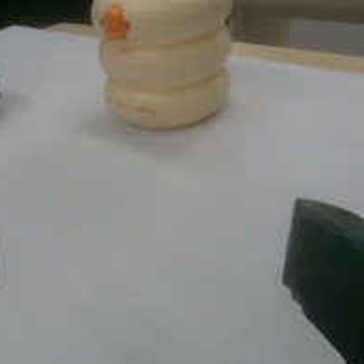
Operator: Distance of point (158, 26) from the lens?
Robot: 0.275 m
Operator: How far back from the lens is point (138, 36)?
Robot: 0.278 m
Operator: How far does the camera sit from point (36, 173)?
Robot: 0.282 m
